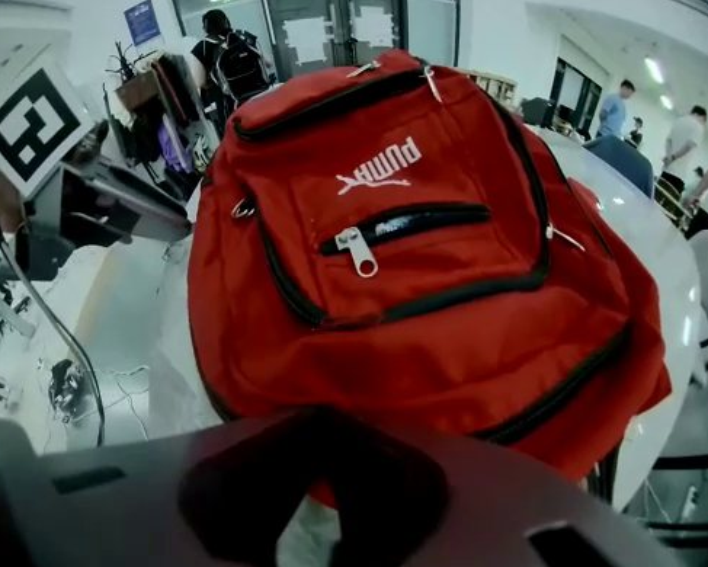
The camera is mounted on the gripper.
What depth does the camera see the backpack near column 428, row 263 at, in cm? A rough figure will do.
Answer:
14 cm.
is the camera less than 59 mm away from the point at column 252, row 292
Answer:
Nope.
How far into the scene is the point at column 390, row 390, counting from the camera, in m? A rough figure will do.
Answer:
0.09 m.
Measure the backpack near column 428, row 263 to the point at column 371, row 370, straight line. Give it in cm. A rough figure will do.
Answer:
8 cm.
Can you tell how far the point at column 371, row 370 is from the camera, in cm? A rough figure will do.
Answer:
9 cm.
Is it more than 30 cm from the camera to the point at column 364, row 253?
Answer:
Nope.
